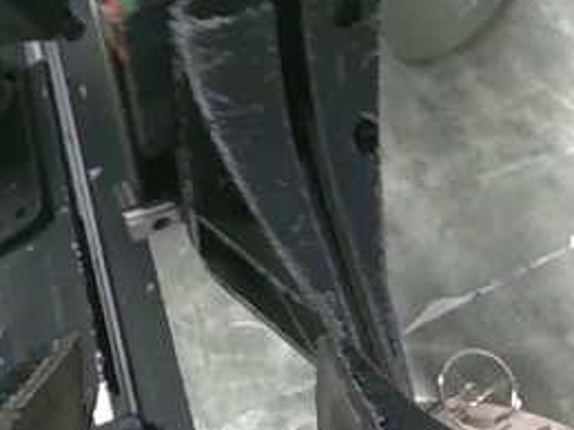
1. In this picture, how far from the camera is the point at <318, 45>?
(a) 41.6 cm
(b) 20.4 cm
b
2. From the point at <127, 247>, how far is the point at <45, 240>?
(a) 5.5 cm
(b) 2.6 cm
a
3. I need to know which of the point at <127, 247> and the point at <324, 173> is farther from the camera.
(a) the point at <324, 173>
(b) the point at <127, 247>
b
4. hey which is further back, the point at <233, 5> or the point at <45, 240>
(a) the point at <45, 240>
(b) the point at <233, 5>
a
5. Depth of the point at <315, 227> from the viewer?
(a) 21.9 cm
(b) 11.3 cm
a
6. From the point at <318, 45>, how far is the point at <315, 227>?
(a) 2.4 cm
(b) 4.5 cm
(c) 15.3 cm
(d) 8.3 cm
b
